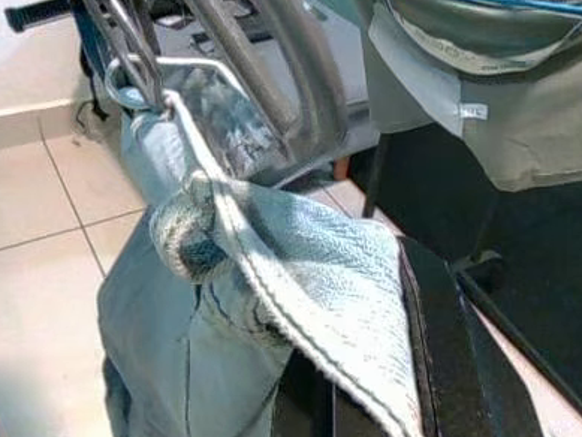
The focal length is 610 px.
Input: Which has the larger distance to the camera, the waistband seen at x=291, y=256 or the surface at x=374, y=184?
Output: The surface at x=374, y=184 is further away.
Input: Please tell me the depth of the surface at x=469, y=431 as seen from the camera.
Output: Its depth is about 6.7cm.
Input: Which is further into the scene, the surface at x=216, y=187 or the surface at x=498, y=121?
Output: The more distant is the surface at x=498, y=121.
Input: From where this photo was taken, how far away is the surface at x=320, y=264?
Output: Depth: 8.8cm.
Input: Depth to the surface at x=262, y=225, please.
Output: Estimated at 9.8cm.
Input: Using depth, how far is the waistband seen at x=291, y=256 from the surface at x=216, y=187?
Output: They're about 1.9cm apart.
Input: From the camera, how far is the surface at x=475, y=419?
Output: Approximately 6.8cm.
